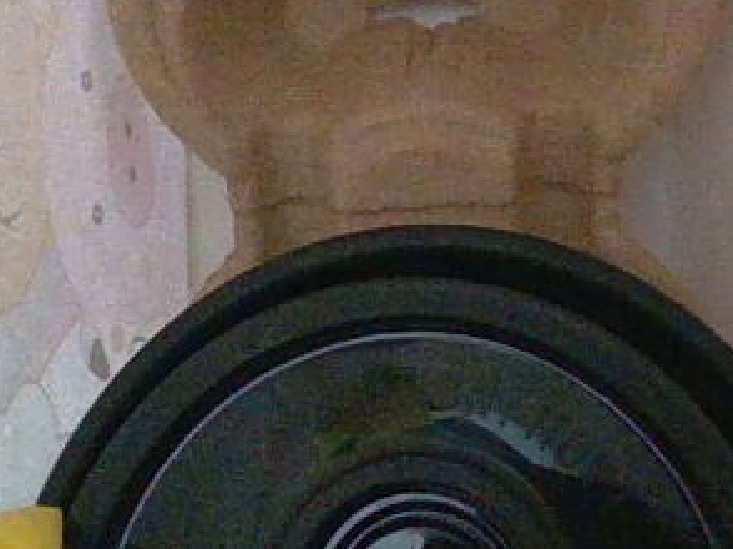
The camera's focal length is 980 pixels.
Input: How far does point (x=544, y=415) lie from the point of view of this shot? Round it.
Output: Approximately 9 centimetres.
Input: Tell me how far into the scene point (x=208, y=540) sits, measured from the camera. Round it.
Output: About 9 centimetres from the camera.
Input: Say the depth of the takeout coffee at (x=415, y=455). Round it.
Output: 9 centimetres from the camera.
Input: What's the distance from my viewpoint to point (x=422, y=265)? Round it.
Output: The depth is 10 centimetres.
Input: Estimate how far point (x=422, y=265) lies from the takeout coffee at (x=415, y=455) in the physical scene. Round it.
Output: Estimated: 2 centimetres.
